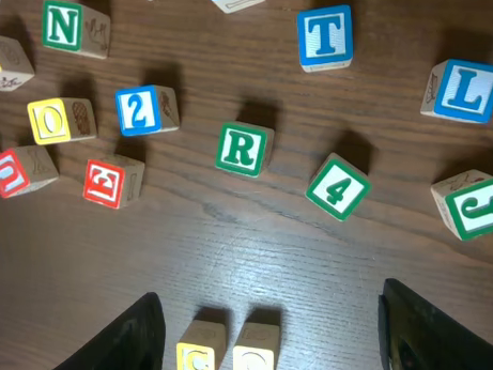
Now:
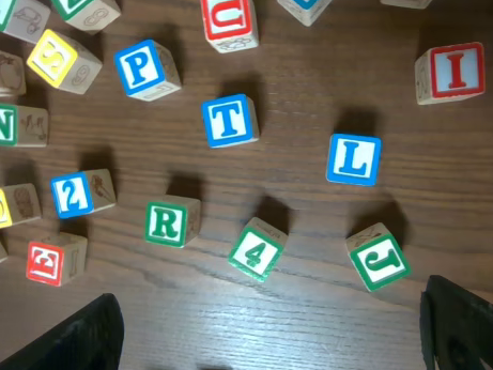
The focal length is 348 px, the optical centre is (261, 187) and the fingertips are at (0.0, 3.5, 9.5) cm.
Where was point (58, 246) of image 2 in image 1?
[118, 166]
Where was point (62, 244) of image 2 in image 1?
[122, 165]
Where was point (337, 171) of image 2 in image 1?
[445, 103]
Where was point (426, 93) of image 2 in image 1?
out of view
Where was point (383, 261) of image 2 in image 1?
[482, 209]
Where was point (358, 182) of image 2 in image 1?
[468, 118]
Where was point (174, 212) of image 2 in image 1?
[252, 137]
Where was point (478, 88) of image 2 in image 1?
out of view
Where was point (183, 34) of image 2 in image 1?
out of view
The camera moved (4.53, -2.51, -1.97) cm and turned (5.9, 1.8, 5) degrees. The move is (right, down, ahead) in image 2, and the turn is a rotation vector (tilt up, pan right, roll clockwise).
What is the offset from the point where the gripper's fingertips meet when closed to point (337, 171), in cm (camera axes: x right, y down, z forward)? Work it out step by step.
Match in image 1: (445, 103)
Lens distortion: small
Corrected for the turn = (445, 103) rotated by (-5.9, -1.8, -5) degrees = (421, 127)
Parallax in x = 421 - 337 = 84 px
Pixels from centre = 421 - 261 = 160 px
Depth = (focal length × move right - pixels from centre × move ahead) / parallax = (348 × 4.53 - 160 × (-1.97)) / 84 = (1576.44 - (-315.2)) / 84 = 1891.64 / 84 = 22.5 cm
Right of the camera = (x - centre x) × depth / focal length = (337 - 261) × 22.5 / 348 = 4.9 cm
Down from the camera = (y - centre y) × depth / focal length = (171 - 187) × 22.5 / 348 = -1.0 cm
From the fingertips = (right, down, depth) - fingertips = (4.9, -1.0, 22.5) - (0.0, 3.5, 9.5) = (4.9, -4.5, 13.0) cm
Between the fingers? no
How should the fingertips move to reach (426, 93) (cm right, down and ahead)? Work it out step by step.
Match in image 1: out of view, so can't triangulate
Estimated depth ≈ 21.3 cm
Right of the camera = (x - centre x) × depth / focal length = (426 - 261) × 21.3 / 348 = 10.1 cm
Down from the camera = (y - centre y) × depth / focal length = (93 - 187) × 21.3 / 348 = -5.8 cm
From the fingertips = (right, down, depth) - fingertips = (10.1, -5.8, 21.3) - (0.0, 3.5, 9.5) = (10.1, -9.3, 11.8) cm
Between the fingers? no
